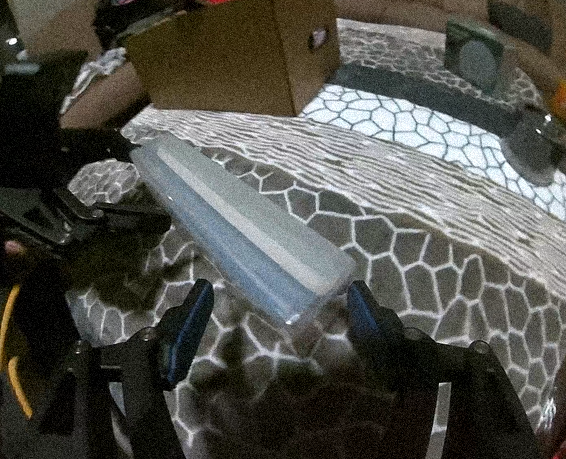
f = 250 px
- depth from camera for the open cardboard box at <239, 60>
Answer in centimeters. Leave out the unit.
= 23.2
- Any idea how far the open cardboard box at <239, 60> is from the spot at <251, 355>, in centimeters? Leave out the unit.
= 28.4
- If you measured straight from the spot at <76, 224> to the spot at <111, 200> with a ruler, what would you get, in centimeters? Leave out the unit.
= 16.8
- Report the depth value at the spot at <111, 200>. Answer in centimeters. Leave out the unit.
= 25.5
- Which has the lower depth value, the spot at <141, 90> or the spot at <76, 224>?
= spot at <76, 224>
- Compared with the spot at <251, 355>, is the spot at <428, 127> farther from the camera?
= yes
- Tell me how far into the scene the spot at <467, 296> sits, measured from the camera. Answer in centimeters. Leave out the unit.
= 13.6
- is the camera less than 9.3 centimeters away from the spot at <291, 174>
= no
